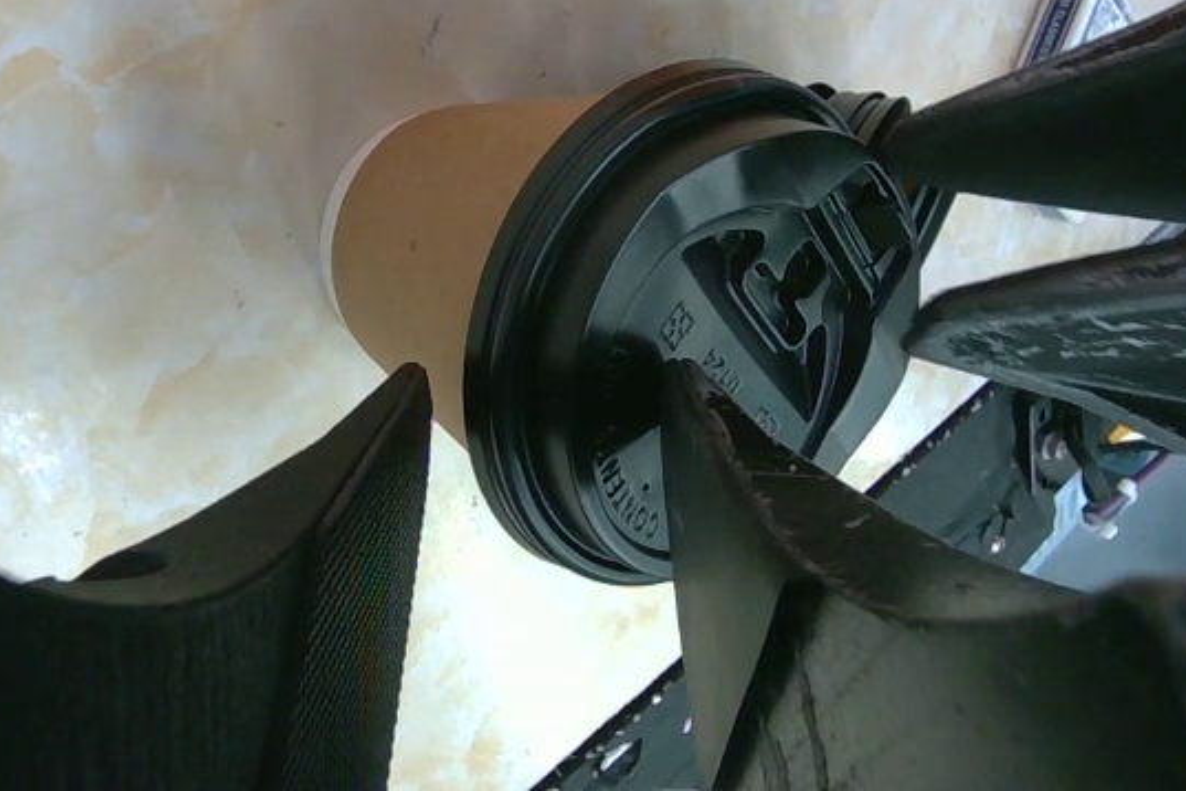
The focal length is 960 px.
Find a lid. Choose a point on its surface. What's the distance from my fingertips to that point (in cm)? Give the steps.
Where the fingertips would meet: pixel (543, 385), depth ≈ 14.9 cm
Lid: pixel (705, 228), depth ≈ 13.9 cm
Forward = object depth - fingertip depth = 13.9 - 14.9 = -1.0 cm
Right of the fingertips ≈ 2.4 cm
Down from the fingertips ≈ -2.4 cm
Total distance = sqrt(forward^2 + right^2 + down^2) = sqrt((-1.0)^2 + 2.4^2 + (-2.4)^2) = 3.5 cm
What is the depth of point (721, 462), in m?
0.101
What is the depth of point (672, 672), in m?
0.333
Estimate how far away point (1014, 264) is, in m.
0.417
